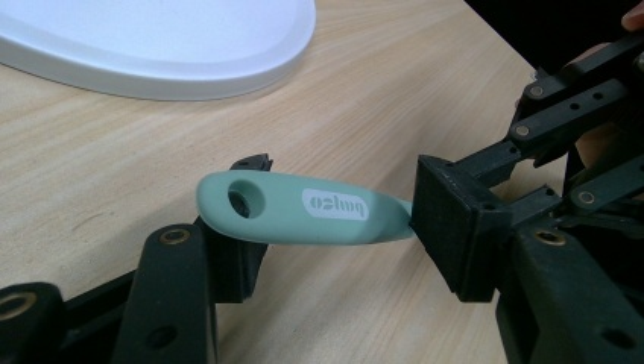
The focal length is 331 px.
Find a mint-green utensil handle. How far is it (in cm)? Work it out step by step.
Pixel: (304, 207)
Edge pixels: (301, 244), (307, 179)
Apparent size = √((307 − 301)² + (244 − 179)²) = 65 px
Physical size ≈ 1.6 cm
Distance from the camera = focal length × physical size ÷ apparent size = 331 × 1.6 ÷ 65 = 8.1 cm
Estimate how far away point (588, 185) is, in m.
0.123
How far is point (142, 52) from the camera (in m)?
0.135
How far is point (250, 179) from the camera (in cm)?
7.7
